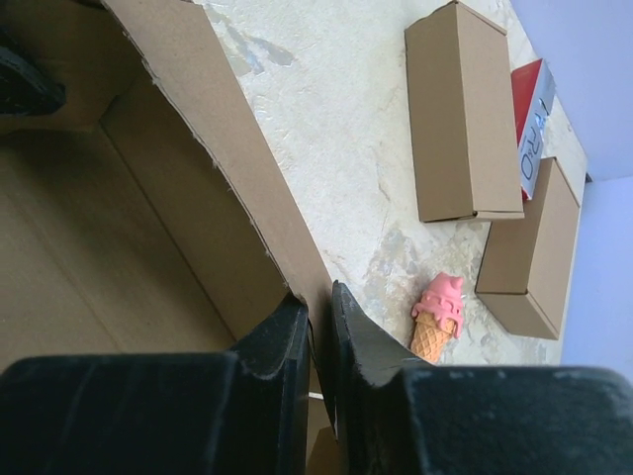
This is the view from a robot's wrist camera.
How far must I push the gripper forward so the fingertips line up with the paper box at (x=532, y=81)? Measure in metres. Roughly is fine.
0.35 m.
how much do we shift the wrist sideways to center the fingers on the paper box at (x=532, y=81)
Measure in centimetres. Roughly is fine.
From here, 24 cm right.
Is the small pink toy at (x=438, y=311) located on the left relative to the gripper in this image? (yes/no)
no
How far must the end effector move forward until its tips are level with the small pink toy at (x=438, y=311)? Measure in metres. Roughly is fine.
0.07 m in the pointing direction.
